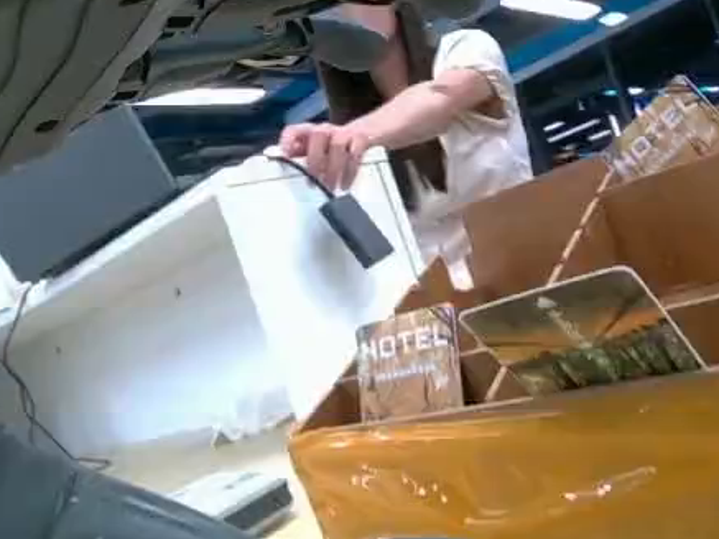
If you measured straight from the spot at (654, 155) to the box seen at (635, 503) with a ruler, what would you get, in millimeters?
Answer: That's roughly 177 mm.
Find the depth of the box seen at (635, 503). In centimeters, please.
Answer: About 18.0 cm from the camera.
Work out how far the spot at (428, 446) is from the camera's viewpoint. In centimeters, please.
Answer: I'd say 22.7 cm.
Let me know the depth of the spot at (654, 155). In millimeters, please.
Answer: It's roughly 302 mm from the lens.
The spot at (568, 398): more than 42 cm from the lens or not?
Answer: No
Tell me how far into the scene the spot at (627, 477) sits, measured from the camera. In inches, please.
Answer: Roughly 7.0 in from the viewpoint.
